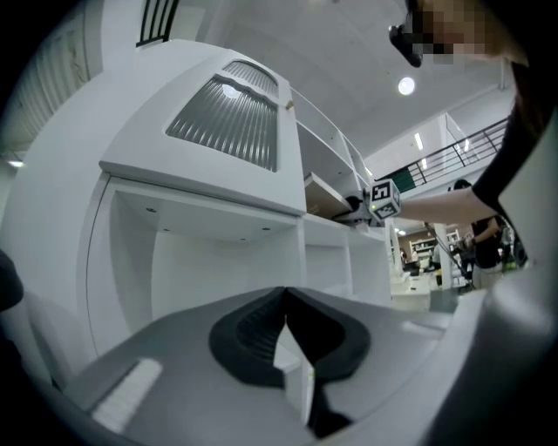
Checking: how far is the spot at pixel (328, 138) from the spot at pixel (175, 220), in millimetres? Around 903 millimetres
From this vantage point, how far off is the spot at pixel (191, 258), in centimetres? Around 31.8 centimetres
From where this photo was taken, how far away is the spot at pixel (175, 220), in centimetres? Around 19.3 centimetres
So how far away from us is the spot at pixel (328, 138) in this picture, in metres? Around 0.733 metres
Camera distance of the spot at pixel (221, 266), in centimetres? Around 36.1 centimetres
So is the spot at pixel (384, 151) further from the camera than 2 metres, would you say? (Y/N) Y
